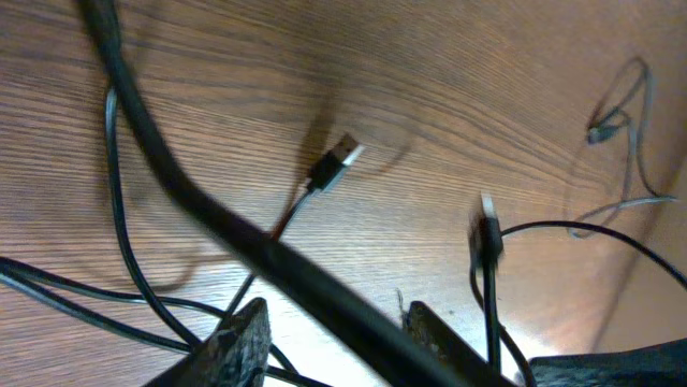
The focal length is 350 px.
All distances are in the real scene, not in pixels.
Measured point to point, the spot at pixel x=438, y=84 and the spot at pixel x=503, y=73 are 0.071 metres apart.
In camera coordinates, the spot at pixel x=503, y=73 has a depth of 0.248 metres.
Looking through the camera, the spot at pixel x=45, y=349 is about 0.131 metres away.
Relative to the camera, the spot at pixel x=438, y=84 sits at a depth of 0.211 metres.
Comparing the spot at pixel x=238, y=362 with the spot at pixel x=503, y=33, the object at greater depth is the spot at pixel x=503, y=33.
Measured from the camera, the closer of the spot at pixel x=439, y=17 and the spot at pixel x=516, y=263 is the spot at pixel x=439, y=17.
